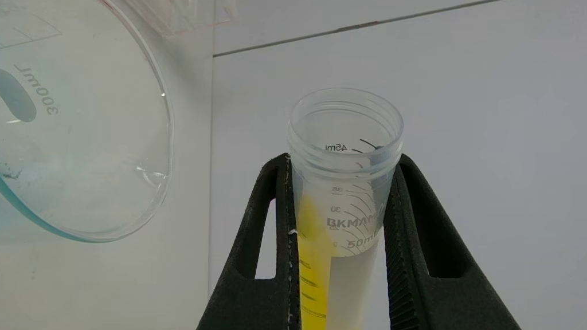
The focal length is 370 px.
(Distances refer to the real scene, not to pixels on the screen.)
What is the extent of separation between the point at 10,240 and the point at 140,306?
0.109 m

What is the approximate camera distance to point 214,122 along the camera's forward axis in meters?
0.427

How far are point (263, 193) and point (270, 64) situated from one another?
0.339m

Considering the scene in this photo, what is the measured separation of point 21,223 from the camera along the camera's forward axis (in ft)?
0.638

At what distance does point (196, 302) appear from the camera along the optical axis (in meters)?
0.344

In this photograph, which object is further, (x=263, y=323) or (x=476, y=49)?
(x=476, y=49)

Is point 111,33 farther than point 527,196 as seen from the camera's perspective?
No

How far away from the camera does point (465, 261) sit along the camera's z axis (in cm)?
8.3

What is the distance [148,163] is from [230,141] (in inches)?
4.78

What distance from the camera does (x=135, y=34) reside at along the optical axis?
309mm

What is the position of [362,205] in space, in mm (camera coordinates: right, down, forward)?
(21, 12, 111)

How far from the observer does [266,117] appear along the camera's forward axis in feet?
1.348

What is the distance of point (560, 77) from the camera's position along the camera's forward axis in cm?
33.6

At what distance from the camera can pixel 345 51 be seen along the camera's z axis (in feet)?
1.334

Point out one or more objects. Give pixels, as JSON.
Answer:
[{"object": "clear test tube", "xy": [344, 198]}]

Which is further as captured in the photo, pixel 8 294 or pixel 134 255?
pixel 134 255

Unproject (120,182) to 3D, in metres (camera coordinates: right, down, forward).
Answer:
(-0.124, 0.013, 0.271)

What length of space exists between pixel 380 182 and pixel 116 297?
8.55 inches
